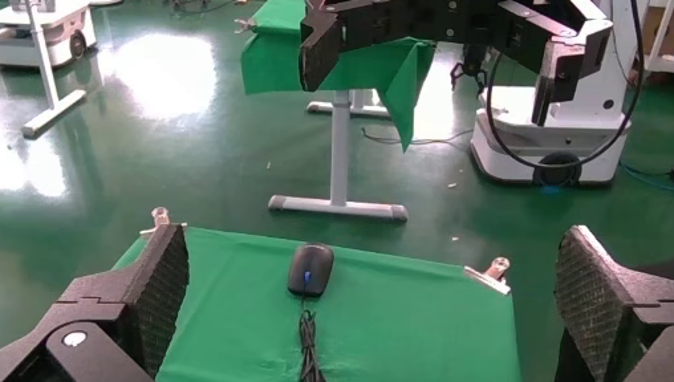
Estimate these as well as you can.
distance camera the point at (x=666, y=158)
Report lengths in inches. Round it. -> 115
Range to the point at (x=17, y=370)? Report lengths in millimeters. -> 98
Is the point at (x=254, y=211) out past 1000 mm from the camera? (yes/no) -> Yes
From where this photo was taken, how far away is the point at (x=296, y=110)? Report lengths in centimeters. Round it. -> 327
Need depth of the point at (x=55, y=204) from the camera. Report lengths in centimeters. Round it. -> 239
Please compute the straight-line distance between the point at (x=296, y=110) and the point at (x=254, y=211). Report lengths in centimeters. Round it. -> 103
